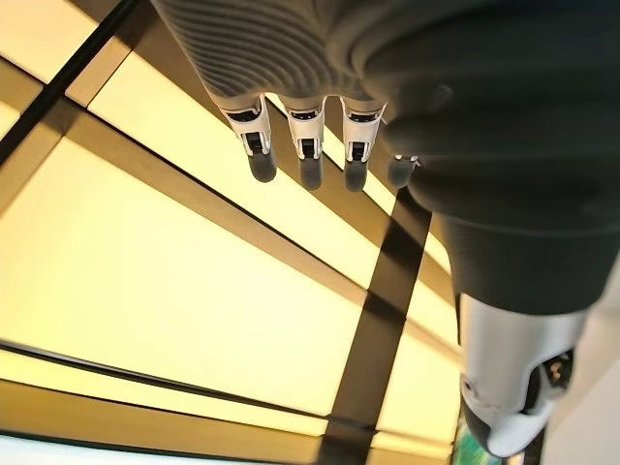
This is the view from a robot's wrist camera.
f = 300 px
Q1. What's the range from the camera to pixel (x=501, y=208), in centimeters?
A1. The depth is 6.6 centimeters.

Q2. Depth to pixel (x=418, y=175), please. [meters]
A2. It's 0.076 meters away.

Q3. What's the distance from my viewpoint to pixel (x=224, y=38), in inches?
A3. About 2.8 inches from the camera.

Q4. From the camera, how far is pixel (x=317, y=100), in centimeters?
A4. 12.3 centimeters.

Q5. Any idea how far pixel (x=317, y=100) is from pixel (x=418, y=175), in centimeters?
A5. approx 6.8 centimeters

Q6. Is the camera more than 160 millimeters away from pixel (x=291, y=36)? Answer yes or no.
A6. no

